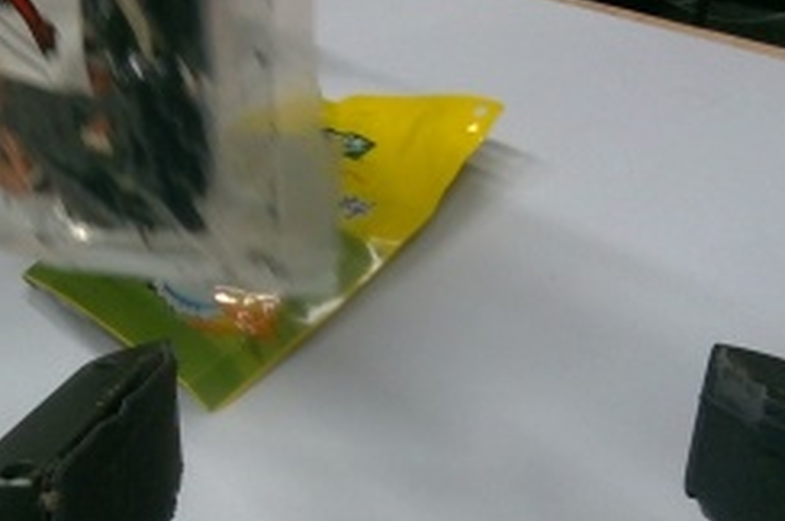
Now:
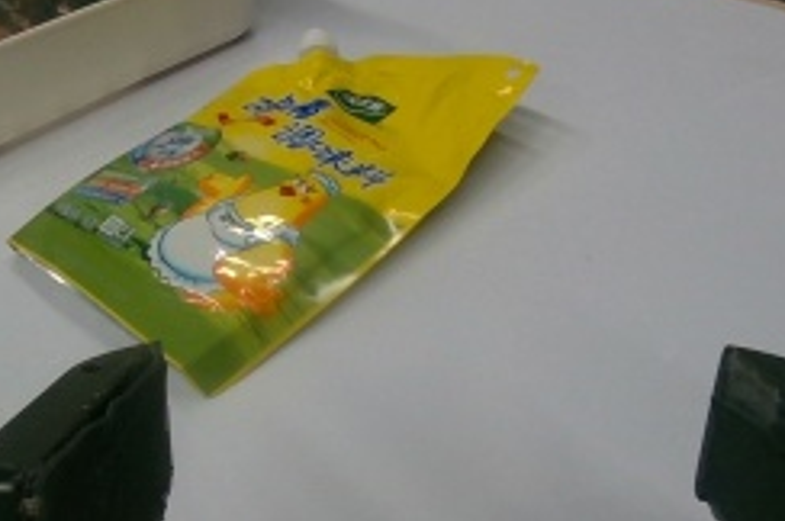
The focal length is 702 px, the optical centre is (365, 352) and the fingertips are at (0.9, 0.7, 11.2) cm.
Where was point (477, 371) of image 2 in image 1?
[455, 383]
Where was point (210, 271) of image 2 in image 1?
[210, 298]
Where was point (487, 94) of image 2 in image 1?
[458, 130]
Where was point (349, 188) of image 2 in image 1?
[333, 219]
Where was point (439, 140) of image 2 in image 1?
[415, 173]
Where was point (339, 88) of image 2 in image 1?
[323, 127]
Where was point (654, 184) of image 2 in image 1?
[613, 209]
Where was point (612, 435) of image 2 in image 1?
[588, 444]
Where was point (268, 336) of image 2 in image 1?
[264, 355]
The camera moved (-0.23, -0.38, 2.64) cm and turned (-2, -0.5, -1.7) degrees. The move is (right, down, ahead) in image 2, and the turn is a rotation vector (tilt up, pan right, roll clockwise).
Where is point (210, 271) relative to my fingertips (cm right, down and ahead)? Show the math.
Same point in image 1: (210, 298)
Lens distortion: small
Corrected for the turn = (210, 298) rotated by (2, 0.5, 1.7) degrees = (218, 269)
Shift in x = 218 − 210 = 8 px, too small to triangulate
Depth by eye ≈ 24.9 cm
Right of the camera = (x − centre x) × depth ÷ focal length = (210 − 365) × 24.9 ÷ 702 = -5.5 cm
Down from the camera = (y − centre y) × depth ÷ focal length = (271 − 352) × 24.9 ÷ 702 = -2.9 cm
From the fingertips = (right, down, depth) − fingertips = (-5.5, -2.9, 24.9) − (0.9, 0.7, 11.2) = (-6.4, -3.6, 13.7) cm
Would the fingertips close on that exact spot? no
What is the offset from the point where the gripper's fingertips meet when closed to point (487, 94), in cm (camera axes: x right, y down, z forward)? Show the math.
Same point in image 1: (458, 130)
Lens distortion: small
Corrected for the turn = (458, 130) rotated by (2, 0.5, 1.7) degrees = (472, 105)
Shift in x = 472 − 487 = -15 px
Pixels from centre = 472 − 365 = 107 px
Depth = (focal length × move right − pixels from centre × move ahead) ÷ shift = (702 × (-0.23) − 107 × 2.64) ÷ (-15) = (-161.46 − 282.48) ÷ (-15) = -443.94 ÷ (-15) = 29.6 cm
Right of the camera = (x − centre x) × depth ÷ focal length = (487 − 365) × 29.6 ÷ 702 = 5.1 cm
Down from the camera = (y − centre y) × depth ÷ focal length = (94 − 352) × 29.6 ÷ 702 = -10.9 cm
From the fingertips = (right, down, depth) − fingertips = (5.1, -10.9, 29.6) − (0.9, 0.7, 11.2) = (4.2, -11.6, 18.4) cm
Would the fingertips close on that exact spot? no
